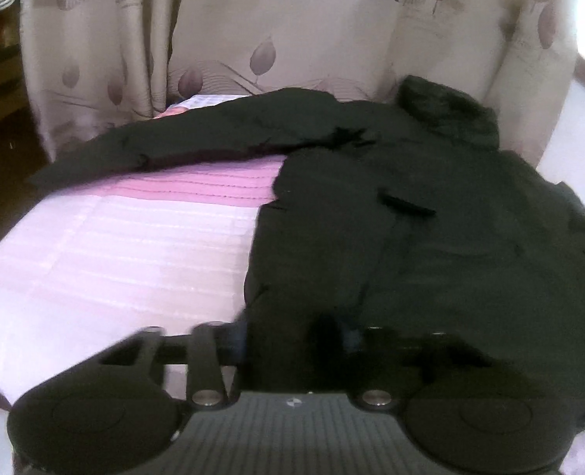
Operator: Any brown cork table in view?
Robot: No
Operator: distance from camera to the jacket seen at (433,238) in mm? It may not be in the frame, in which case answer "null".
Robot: 216 millimeters
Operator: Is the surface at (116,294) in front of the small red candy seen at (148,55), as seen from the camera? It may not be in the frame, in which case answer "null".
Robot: null
